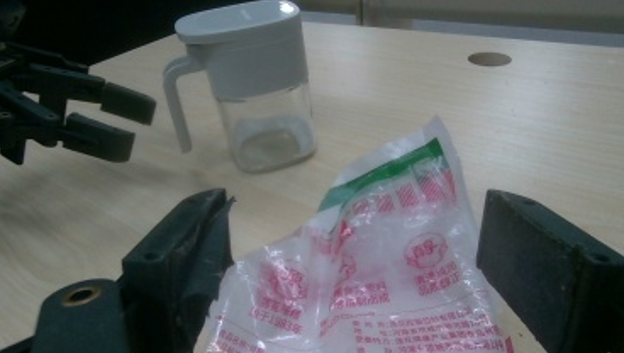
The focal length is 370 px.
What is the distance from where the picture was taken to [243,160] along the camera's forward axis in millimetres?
304

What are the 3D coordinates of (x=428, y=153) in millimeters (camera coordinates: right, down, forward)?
(64, -12, 201)

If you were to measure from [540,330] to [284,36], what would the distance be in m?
0.232

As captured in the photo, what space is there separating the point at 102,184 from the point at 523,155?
1.156ft

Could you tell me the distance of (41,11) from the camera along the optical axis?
62.9cm

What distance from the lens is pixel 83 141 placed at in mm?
245

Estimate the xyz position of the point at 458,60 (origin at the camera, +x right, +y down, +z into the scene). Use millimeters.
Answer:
(185, -146, 462)

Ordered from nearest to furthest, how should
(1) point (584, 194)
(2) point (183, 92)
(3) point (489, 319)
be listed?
(3) point (489, 319), (1) point (584, 194), (2) point (183, 92)

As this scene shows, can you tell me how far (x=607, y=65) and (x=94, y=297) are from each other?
52.4cm

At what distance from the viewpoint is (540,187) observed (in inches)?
10.07

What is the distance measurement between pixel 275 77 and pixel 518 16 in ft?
4.743

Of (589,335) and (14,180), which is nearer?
(589,335)

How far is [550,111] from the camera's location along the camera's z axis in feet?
1.115

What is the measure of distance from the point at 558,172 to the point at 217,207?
0.270 metres

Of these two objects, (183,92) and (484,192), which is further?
(183,92)

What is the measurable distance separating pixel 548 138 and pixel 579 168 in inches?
1.78

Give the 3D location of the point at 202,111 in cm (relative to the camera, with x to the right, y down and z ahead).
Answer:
(-12.4, -7.4, 42.2)

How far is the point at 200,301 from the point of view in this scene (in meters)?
0.074

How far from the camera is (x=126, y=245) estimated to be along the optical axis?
25.7cm

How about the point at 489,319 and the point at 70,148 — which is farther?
the point at 70,148

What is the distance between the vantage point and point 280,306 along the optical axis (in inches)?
6.60

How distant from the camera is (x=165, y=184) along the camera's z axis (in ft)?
1.023

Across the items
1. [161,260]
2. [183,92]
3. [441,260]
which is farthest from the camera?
[183,92]
